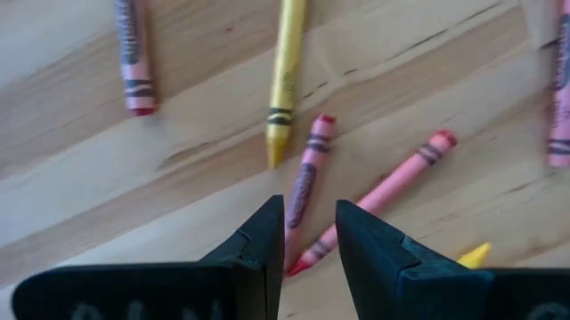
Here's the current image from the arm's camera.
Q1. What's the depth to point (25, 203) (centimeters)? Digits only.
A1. 12.5

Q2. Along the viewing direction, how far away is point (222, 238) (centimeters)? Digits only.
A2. 13.0

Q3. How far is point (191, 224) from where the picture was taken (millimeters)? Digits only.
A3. 128

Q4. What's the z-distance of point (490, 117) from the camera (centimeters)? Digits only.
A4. 12.0

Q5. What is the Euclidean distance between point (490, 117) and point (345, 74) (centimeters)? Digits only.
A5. 6.4

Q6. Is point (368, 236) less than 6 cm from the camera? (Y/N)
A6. N

